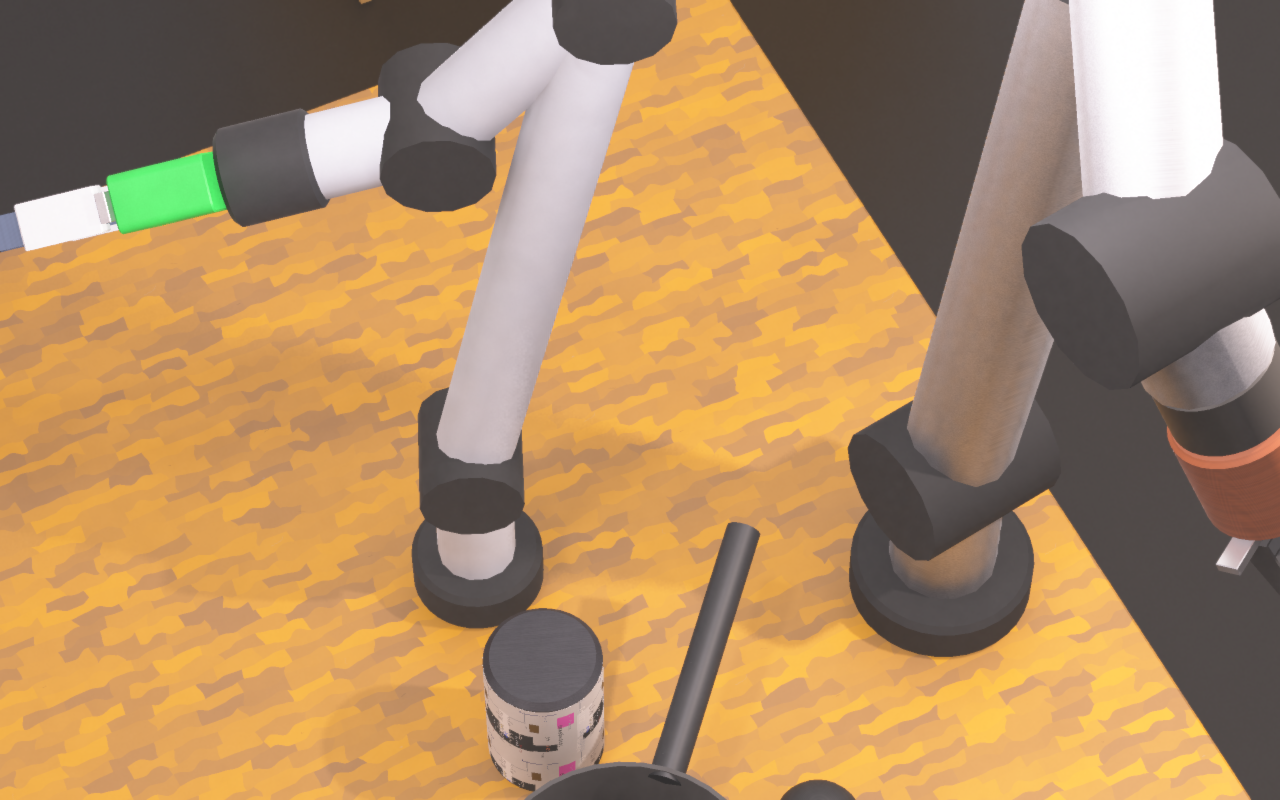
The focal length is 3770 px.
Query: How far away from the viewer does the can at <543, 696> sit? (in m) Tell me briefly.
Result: 2.29 m from the camera.
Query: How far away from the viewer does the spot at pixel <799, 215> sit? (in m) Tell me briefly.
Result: 2.64 m from the camera.
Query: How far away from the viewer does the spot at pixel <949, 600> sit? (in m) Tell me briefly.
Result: 2.42 m from the camera.
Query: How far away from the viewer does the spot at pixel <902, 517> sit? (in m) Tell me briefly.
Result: 2.33 m from the camera.
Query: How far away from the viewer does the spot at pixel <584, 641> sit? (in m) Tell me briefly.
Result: 2.32 m from the camera.
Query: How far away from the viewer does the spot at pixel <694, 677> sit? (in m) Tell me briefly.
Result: 2.31 m from the camera.
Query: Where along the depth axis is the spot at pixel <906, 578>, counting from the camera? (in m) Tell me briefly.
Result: It's 2.42 m away.
